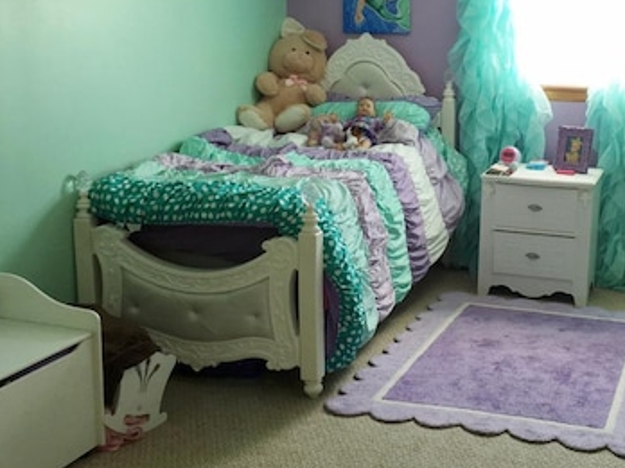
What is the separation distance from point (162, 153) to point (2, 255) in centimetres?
99

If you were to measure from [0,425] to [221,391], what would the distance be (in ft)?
3.23

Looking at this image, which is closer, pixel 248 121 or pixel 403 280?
pixel 403 280

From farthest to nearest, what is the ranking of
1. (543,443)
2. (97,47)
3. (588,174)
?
(588,174) > (97,47) > (543,443)

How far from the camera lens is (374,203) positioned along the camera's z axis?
3806 millimetres

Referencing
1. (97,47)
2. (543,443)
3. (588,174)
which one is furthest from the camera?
(588,174)

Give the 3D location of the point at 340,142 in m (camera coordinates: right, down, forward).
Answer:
(0.13, -0.42, 4.60)

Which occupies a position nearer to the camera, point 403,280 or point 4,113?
point 4,113

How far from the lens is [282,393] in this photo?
11.7 feet

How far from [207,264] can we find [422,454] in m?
1.05

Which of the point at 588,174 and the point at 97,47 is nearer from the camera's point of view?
the point at 97,47

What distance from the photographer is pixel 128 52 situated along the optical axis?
3.94 meters

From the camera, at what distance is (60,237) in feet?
12.0

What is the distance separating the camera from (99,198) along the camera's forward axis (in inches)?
143

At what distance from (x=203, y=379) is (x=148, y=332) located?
0.28m

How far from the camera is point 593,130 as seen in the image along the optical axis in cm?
462

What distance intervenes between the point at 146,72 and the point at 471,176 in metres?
1.73

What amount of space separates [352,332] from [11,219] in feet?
3.87

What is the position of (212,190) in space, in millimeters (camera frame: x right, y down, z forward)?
(-334, -146, 3461)

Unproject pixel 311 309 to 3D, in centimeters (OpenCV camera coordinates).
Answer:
(0, 25, 338)

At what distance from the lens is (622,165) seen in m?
4.60

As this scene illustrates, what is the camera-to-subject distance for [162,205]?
3526 mm

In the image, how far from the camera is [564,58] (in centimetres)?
485
